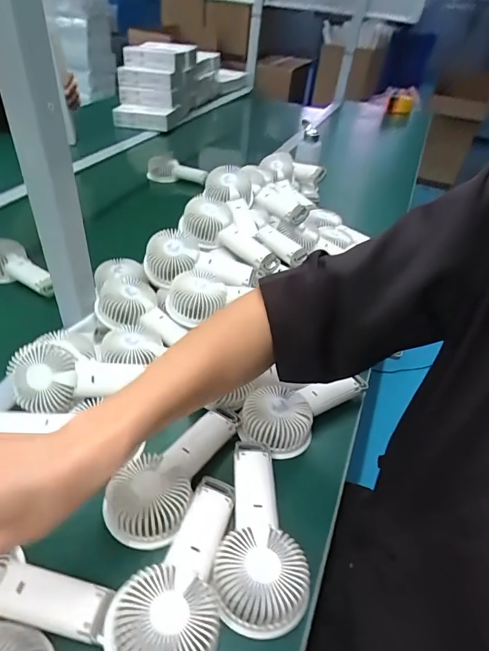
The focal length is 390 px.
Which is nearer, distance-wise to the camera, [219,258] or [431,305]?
[431,305]

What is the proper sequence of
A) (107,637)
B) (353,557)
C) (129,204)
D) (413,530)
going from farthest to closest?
1. (129,204)
2. (353,557)
3. (413,530)
4. (107,637)

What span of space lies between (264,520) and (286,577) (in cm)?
5.5

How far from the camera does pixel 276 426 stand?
438 millimetres

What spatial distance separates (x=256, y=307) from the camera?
1.269 feet

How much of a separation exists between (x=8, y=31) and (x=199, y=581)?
50.1 cm

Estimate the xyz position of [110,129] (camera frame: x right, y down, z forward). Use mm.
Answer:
(-447, -616, 1387)

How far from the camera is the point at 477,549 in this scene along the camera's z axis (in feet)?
0.778

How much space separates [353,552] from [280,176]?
80.2cm

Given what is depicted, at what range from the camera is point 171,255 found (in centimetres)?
60.1

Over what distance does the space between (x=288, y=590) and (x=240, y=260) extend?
464 millimetres

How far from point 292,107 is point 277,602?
2170mm

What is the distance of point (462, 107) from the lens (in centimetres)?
249.4

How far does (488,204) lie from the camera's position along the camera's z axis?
0.279 m

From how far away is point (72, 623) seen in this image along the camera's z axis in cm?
26.4

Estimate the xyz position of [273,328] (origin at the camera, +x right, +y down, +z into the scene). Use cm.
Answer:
(2.4, 0.7, 36.7)

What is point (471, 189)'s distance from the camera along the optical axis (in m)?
0.296

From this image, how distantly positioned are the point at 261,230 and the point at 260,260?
105 mm

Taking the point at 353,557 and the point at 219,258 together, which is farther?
the point at 219,258

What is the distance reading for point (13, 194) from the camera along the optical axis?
90.2 centimetres

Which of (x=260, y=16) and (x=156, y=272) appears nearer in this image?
(x=156, y=272)

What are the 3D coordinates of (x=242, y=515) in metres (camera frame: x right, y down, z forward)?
(-0.003, 0.181, 0.346)

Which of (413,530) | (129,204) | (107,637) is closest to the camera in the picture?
(107,637)
